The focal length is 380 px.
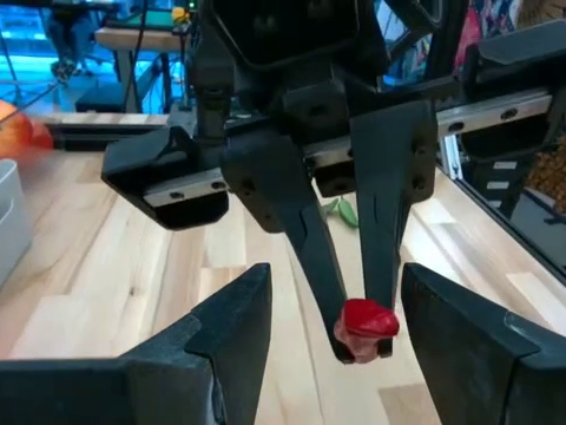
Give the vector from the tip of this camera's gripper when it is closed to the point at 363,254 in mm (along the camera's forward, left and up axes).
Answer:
(13, -10, 7)

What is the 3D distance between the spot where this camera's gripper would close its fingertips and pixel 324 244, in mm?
20

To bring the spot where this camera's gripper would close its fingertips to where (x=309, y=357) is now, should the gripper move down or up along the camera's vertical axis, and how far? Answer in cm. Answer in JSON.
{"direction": "down", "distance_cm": 9.1}

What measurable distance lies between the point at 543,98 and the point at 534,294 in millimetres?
296

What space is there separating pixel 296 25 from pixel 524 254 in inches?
16.08

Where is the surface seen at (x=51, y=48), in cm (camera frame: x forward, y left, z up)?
(352.0, 207.6, 146.5)

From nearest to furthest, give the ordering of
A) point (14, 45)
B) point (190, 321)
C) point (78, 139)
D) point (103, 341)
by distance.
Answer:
point (190, 321) → point (103, 341) → point (78, 139) → point (14, 45)

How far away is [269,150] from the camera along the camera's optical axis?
13.4 centimetres

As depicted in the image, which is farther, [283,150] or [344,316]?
[283,150]

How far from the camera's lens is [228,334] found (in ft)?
0.219

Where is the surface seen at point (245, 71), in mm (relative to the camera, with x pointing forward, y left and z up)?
(144, 14, 53)

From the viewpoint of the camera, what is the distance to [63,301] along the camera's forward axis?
0.331 metres

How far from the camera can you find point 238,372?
72mm

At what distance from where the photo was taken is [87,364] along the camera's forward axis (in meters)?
0.037

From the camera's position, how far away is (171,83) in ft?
9.036

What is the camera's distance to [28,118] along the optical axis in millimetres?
477

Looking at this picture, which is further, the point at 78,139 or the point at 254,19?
the point at 78,139

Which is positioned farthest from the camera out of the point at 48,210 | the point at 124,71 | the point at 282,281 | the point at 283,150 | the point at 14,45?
the point at 14,45

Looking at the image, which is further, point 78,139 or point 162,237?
point 78,139

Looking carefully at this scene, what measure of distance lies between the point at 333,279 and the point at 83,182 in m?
0.481

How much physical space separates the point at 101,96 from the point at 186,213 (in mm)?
2183

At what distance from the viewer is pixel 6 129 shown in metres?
0.438

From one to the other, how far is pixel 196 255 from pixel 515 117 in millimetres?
316

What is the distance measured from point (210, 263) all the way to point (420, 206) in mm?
287

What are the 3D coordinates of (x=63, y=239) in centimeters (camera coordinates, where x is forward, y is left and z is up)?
(40.6, 22.8, -2.8)

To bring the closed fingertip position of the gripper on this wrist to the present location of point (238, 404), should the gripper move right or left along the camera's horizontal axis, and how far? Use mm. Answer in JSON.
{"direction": "left", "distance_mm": 24}

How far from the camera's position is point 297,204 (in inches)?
5.26
